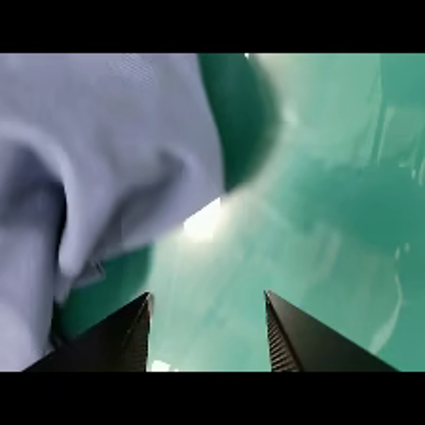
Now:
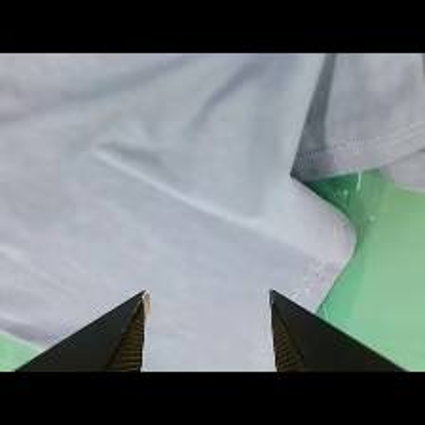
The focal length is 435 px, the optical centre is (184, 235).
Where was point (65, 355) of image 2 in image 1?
on the gripper
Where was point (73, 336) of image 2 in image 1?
on the gripper
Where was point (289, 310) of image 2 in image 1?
on the gripper
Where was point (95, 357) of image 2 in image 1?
on the gripper
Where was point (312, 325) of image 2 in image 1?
on the gripper
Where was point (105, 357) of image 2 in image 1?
on the gripper
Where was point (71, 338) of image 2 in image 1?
on the gripper
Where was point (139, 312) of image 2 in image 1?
on the gripper
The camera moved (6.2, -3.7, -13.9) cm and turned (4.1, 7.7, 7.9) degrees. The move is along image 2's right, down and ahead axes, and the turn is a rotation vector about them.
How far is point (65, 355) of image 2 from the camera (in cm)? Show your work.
In image 1: it moves with the camera, so can't triangulate
Depth by eye ≈ 11.0 cm
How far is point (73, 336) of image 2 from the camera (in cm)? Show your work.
In image 1: it moves with the camera, so can't triangulate
Depth by eye ≈ 12.2 cm
